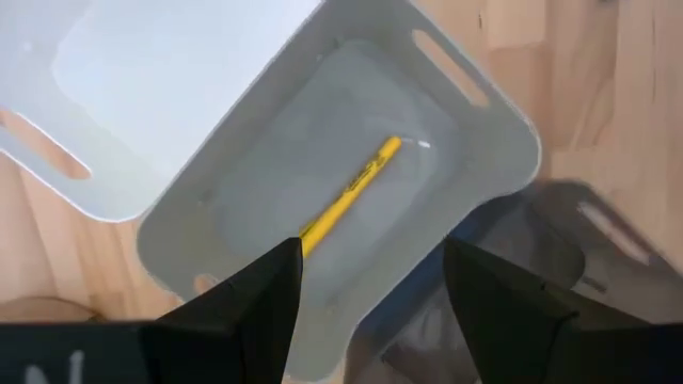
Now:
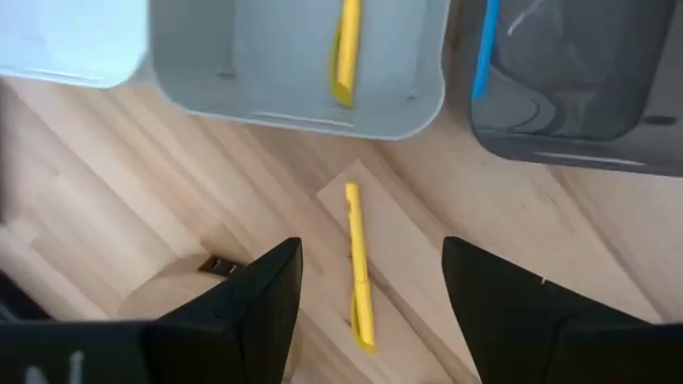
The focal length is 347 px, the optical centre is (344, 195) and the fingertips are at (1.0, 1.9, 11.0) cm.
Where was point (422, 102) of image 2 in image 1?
[339, 323]
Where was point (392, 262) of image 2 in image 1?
out of view
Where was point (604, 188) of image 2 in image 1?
out of view
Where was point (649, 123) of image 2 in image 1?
out of view
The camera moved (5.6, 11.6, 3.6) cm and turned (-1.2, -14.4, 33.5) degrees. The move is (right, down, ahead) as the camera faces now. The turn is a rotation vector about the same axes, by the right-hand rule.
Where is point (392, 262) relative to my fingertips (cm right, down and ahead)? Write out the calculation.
In image 1: out of view, so can't triangulate
Depth by eye ≈ 26.0 cm
Right of the camera = (x − centre x) × depth / focal length = (392 − 344) × 26.0 / 347 = 3.6 cm
Down from the camera = (y − centre y) × depth / focal length = (262 − 195) × 26.0 / 347 = 5.0 cm
Offset = (right, down, depth) − fingertips = (3.6, 5.0, 26.0) − (1.0, 1.9, 11.0) = (2.6, 3.1, 15.0) cm
Would closing now pinch that exact spot? no
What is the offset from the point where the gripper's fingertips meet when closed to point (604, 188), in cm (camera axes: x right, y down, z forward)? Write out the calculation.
In image 1: out of view, so can't triangulate
Depth by eye ≈ 23.2 cm
Right of the camera ≈ 17.6 cm
Down from the camera ≈ -0.5 cm
Offset = (right, down, depth) − fingertips = (17.6, -0.5, 23.2) − (1.0, 1.9, 11.0) = (16.6, -2.4, 12.2) cm
Would closing now pinch that exact spot? no
